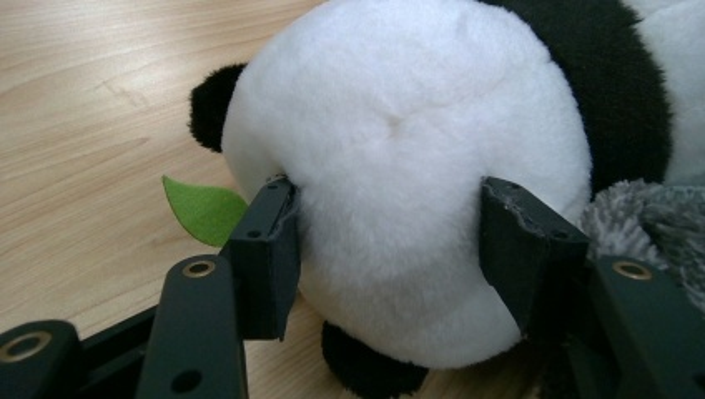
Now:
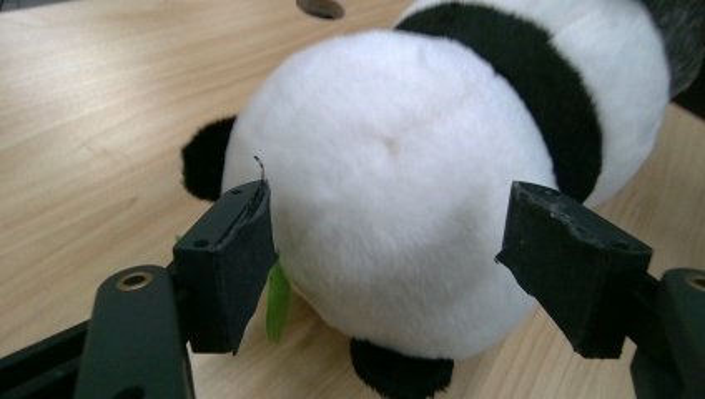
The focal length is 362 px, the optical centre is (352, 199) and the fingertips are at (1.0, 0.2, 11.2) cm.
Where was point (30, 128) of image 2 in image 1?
[56, 63]
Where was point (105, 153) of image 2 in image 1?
[124, 93]
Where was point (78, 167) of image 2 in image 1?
[97, 103]
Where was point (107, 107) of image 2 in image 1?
[131, 51]
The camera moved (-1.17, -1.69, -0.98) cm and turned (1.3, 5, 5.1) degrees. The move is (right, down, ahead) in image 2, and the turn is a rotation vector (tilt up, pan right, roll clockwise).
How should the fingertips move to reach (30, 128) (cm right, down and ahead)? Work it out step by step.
Same point in image 1: (56, 63)
Lens distortion: small
Without the rotation = (56, 63) rotated by (-1.3, -5, -5.1) degrees = (-10, 92)
Shift in x = -10 − 30 = -40 px
Pixels from centre = -10 − 352 = -362 px
Depth = (focal length × move right − pixels from centre × move ahead) / shift = (362 × (-1.17) − (-362) × (-0.98)) / (-40) = (-423.54 − 354.76) / (-40) = -778.3 / (-40) = 19.5 cm
Right of the camera ≈ -17.5 cm
Down from the camera ≈ -3.9 cm
From the fingertips = (right, down, depth) − fingertips = (-17.5, -3.9, 19.5) − (1.0, 0.2, 11.2) = (-18.5, -4.1, 8.3) cm
If I closed now, would that point be between the fingertips? no
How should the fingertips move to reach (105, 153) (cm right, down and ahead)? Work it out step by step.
Same point in image 1: (124, 93)
Lens distortion: small
Without the rotation = (124, 93) rotated by (-1.3, -5, -5.1) degrees = (70, 119)
Shift in x = 70 − 105 = -35 px
Pixels from centre = 70 − 352 = -282 px
Depth = (focal length × move right − pixels from centre × move ahead) / shift = (362 × (-1.17) − (-282) × (-0.98)) / (-35) = (-423.54 − 276.36) / (-35) = -699.9 / (-35) = 20.0 cm
Right of the camera ≈ -13.8 cm
Down from the camera ≈ -2.6 cm
From the fingertips = (right, down, depth) − fingertips = (-13.8, -2.6, 20.0) − (1.0, 0.2, 11.2) = (-14.8, -2.8, 8.8) cm
If I closed now, would that point be between the fingertips? no
